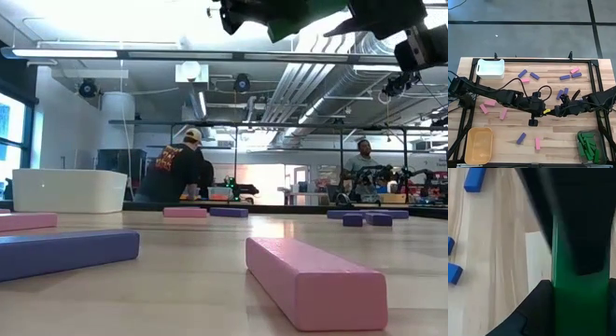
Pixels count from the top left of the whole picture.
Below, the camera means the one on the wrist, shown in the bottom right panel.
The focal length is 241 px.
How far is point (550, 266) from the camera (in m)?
0.334
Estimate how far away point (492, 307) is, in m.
0.313
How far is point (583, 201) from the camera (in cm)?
7.8
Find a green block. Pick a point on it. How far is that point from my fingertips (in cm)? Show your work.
Where the fingertips would meet: pixel (575, 293), depth ≈ 11.0 cm
Green block: pixel (579, 327), depth ≈ 9.7 cm
Ahead = object depth − fingertip depth = 9.7 − 11.0 = -1.3 cm
Right of the fingertips ≈ 0.0 cm
Down from the fingertips ≈ 1.2 cm
Total distance = √(ahead² + right² + down²) = √((-1.3)² + 0.0² + 1.2²) = 1.8 cm
